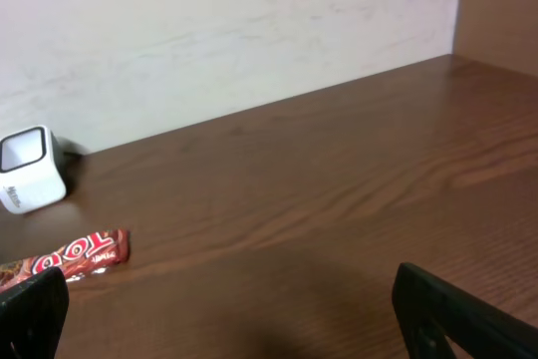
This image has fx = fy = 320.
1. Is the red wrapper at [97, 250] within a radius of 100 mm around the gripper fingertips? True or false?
false
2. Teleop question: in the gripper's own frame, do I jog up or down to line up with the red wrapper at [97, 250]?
down
